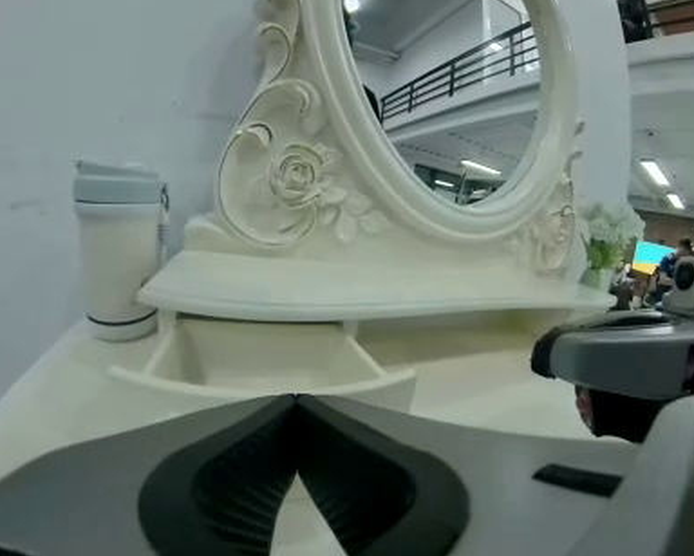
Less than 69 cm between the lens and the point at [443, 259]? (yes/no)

yes

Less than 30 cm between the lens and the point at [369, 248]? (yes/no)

no

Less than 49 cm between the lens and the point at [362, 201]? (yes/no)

yes

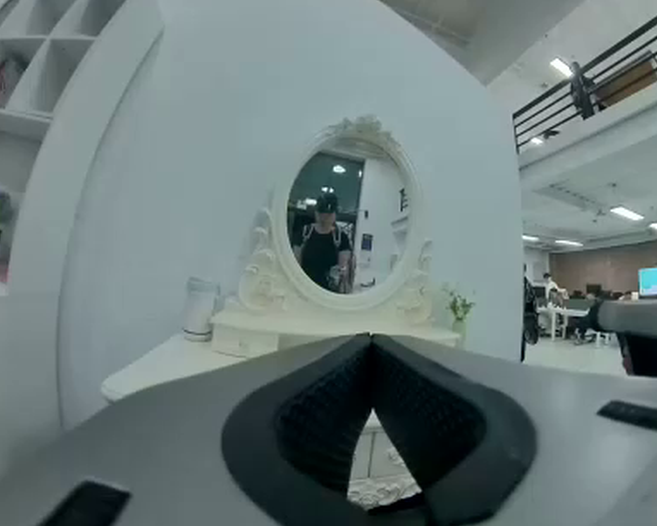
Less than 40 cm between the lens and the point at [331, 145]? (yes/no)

no

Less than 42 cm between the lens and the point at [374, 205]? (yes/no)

no

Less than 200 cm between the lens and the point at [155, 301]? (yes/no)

yes

